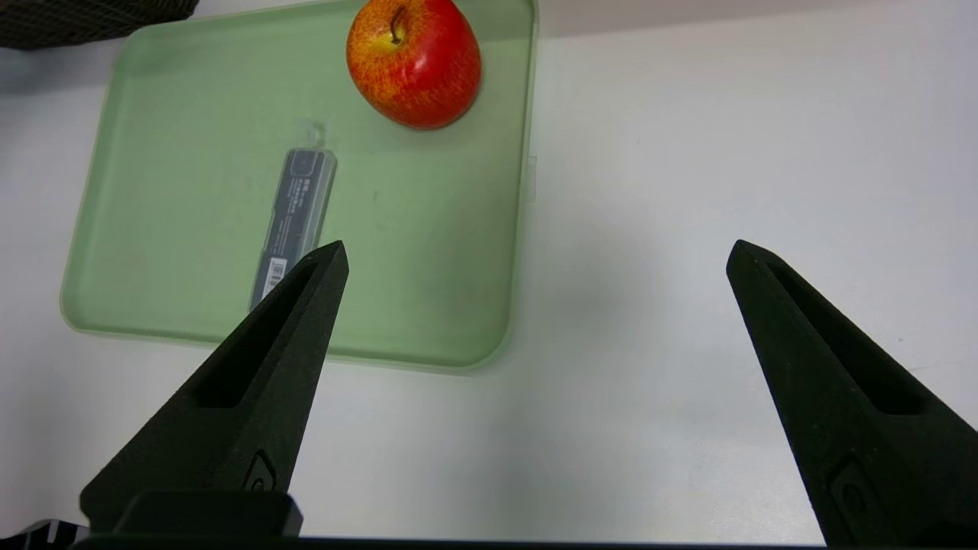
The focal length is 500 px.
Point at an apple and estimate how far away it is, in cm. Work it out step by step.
Location: (412, 46)
Opposite edges: (348, 64), (480, 64)
Apparent span = 480 - 348 = 132 px
Real span ≈ 8.0 cm
Depth = focal length · real span / apparent span = 500 · 8.0 / 132 = 30.3 cm
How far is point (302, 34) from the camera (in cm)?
39.5
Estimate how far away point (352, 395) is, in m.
0.33
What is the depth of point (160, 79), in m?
0.43
